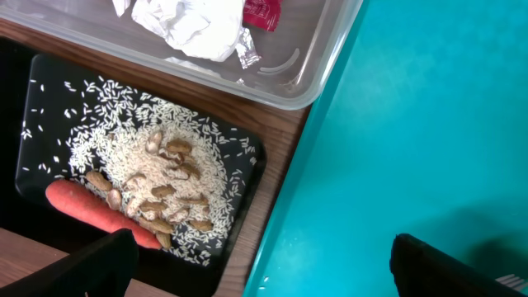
(1) What do the fingertips have to move, sideways, up/down and forward/back, to reach the crumpled white napkin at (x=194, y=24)?
Solution: 53 mm left, then 68 mm up, then 149 mm forward
(2) What's the straight-line gap from fingertip to the shallow black rectangular tray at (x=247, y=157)?
Solution: 179 mm
(3) Robot, is the orange carrot under 110 mm from your finger tips?
Solution: nope
